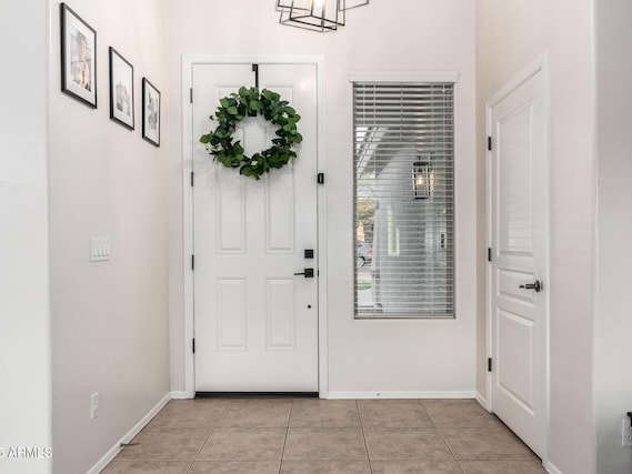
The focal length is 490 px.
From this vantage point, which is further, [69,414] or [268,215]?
[268,215]

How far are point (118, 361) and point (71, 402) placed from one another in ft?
1.73

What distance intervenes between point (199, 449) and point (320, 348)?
3.82 ft

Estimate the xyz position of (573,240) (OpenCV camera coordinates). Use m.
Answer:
(1.21, 0.02, 2.27)

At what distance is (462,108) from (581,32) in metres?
1.52

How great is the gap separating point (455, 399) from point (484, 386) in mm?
282

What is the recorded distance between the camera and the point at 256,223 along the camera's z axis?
3.71 metres

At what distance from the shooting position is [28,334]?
209 centimetres

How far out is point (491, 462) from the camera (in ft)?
8.59

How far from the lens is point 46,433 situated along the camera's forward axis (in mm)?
2111

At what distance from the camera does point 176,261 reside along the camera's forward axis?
372 centimetres

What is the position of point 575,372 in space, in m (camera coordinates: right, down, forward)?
(1.20, 0.63, 2.24)

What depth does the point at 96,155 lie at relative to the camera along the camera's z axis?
2570mm

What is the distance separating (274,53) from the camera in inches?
146

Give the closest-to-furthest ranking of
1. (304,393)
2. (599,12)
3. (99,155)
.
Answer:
(599,12) → (99,155) → (304,393)

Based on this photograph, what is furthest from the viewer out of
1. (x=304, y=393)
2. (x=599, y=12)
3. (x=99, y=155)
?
(x=304, y=393)

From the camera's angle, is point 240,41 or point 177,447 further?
point 240,41

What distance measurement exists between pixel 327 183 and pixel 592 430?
2317 millimetres

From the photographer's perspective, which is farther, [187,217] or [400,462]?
[187,217]

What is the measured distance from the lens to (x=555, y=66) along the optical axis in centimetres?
245

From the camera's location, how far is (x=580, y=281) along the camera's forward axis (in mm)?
2207

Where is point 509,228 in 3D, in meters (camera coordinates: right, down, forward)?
(1.22, -0.06, 3.07)

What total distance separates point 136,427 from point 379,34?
126 inches
